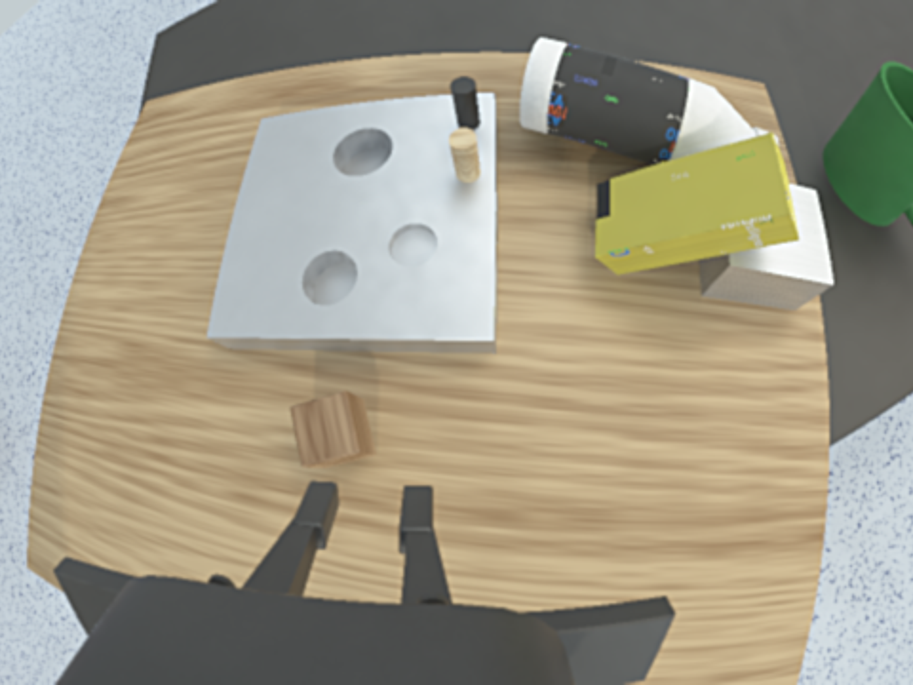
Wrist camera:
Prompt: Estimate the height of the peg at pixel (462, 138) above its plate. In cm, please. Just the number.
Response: 3

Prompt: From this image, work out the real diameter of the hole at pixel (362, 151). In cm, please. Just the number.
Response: 3

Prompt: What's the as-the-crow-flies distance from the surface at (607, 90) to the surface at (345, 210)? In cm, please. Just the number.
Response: 15

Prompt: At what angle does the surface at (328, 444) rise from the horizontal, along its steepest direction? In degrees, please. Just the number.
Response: 0

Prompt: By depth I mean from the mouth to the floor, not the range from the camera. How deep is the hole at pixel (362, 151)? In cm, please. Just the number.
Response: 2

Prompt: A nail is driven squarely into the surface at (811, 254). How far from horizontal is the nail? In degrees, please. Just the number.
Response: 90

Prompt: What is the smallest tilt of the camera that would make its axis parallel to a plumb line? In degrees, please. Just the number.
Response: 17

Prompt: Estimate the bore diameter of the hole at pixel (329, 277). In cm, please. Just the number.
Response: 3

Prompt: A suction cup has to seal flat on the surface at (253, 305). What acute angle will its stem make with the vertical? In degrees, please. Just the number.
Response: 0

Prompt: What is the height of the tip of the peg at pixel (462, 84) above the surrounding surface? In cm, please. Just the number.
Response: 3

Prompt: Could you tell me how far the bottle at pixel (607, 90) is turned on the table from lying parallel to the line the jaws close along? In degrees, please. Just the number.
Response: 22

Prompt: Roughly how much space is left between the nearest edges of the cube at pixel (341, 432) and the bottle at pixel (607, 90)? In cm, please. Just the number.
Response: 17

